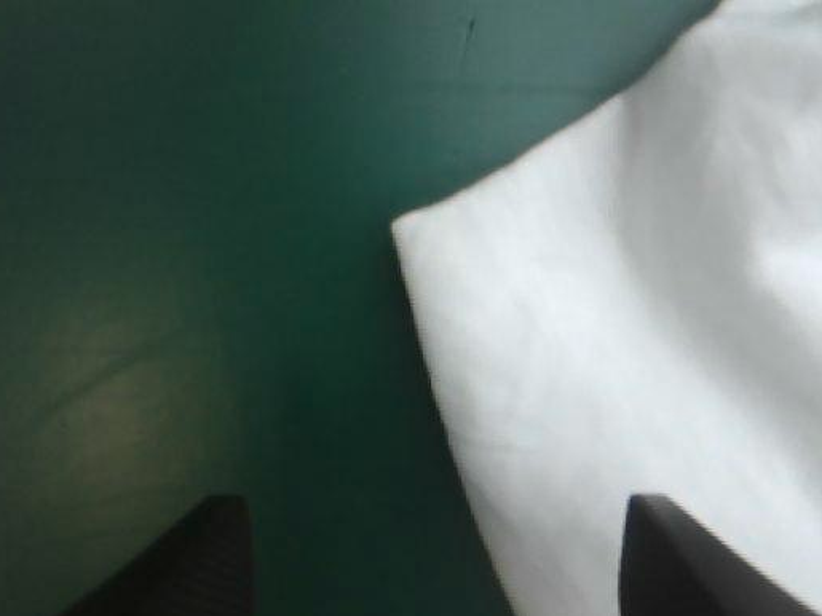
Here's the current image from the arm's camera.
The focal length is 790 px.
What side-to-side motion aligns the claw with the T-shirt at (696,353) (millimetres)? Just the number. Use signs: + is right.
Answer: +49
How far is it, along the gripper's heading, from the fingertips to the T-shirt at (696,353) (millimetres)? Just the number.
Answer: 40
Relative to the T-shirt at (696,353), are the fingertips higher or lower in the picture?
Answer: lower
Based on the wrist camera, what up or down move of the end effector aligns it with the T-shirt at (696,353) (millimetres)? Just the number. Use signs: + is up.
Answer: +16
